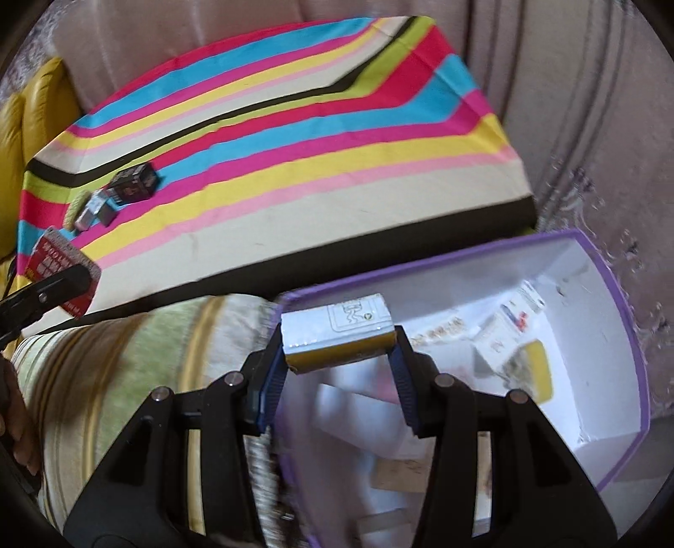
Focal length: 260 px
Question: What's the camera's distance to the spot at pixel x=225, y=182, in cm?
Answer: 26.3 centimetres

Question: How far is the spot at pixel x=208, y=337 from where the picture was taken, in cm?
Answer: 14.3 centimetres

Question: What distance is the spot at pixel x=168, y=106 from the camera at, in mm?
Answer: 430 millimetres

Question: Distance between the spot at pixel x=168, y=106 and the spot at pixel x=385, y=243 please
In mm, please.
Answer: 609 millimetres

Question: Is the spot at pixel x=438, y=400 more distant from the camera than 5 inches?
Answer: nope

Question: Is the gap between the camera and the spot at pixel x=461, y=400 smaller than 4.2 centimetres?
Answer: nope

